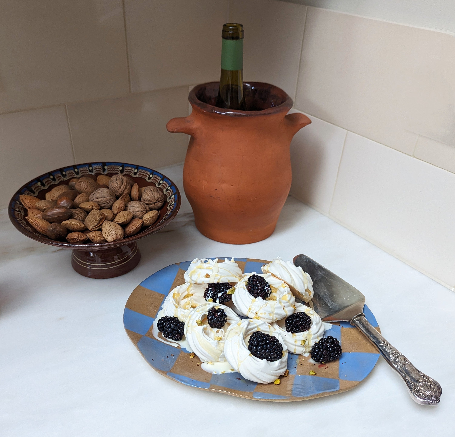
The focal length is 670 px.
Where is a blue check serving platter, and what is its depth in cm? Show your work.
Location: (234, 382)
Endpoints: (123, 319), (365, 377)
Apparent span = sqrt((365 - 123)^2 + (377 - 319)^2) = 249 px
Actual span: about 28.3 cm
Distance = focal length * actual span / apparent span = 670 * 28.3 / 249 = 76.1 cm
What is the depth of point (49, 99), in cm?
97.4
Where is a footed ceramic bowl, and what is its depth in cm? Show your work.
Location: (106, 251)
Endpoints: (9, 215), (172, 218)
Apparent span = sqrt((172 - 9)^2 + (218 - 215)^2) = 163 px
Actual span: about 21.5 cm
Distance = focal length * actual span / apparent span = 670 * 21.5 / 163 = 88.4 cm
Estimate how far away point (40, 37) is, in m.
0.93
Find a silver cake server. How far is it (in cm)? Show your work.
Location: (351, 310)
Endpoints: (296, 256), (437, 403)
Apparent span = sqrt((437 - 296)^2 + (403 - 256)^2) = 204 px
Actual span: about 24.7 cm
Distance = focal length * actual span / apparent span = 670 * 24.7 / 204 = 81.1 cm
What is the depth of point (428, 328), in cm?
83.0
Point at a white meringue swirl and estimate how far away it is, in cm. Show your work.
Location: (207, 335)
Endpoints: (207, 302), (208, 371)
Apparent span = sqrt((208 - 207)^2 + (371 - 302)^2) = 69 px
Actual span: about 7.8 cm
Distance = focal length * actual span / apparent span = 670 * 7.8 / 69 = 75.7 cm
